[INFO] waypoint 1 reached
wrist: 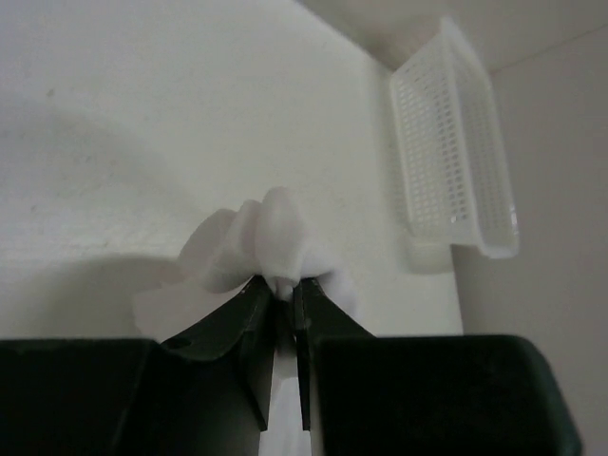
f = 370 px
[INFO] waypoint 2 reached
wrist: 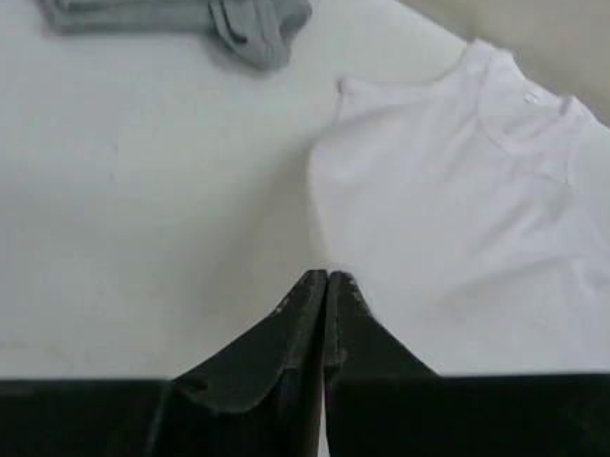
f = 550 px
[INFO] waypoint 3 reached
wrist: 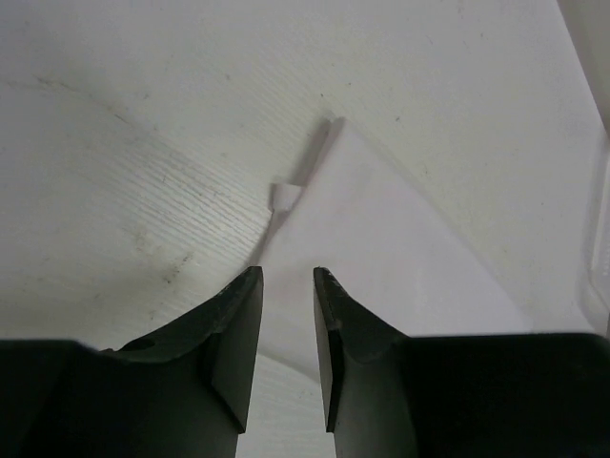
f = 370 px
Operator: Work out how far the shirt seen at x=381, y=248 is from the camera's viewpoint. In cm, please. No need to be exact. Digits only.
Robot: 28
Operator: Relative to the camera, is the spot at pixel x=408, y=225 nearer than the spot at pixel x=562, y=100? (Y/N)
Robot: Y
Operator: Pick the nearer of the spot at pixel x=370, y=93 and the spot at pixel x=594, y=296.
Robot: spot at pixel x=370, y=93
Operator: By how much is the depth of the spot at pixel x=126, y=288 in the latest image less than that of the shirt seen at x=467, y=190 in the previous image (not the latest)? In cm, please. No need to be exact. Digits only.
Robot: 34
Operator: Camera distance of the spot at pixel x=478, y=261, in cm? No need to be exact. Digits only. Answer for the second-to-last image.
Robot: 48
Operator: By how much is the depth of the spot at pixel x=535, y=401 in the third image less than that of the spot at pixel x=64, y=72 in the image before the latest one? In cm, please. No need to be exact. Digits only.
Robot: 37
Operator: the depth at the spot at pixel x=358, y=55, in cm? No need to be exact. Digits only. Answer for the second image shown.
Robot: 53
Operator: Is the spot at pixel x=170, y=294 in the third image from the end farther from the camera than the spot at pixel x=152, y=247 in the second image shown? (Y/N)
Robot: N
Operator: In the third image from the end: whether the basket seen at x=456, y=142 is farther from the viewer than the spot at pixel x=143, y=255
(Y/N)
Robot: Y
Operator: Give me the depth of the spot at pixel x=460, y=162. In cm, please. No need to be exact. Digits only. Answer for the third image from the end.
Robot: 49
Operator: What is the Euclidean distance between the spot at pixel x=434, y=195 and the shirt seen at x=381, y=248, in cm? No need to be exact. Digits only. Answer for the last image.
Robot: 8
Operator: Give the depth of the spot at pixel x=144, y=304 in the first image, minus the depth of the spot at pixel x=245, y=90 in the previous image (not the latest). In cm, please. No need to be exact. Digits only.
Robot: -21
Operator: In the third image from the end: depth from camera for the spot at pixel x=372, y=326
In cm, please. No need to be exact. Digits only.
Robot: 45
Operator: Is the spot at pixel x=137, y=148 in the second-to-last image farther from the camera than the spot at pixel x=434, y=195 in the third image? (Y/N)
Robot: Y
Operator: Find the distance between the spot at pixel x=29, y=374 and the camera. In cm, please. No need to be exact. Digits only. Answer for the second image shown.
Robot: 30
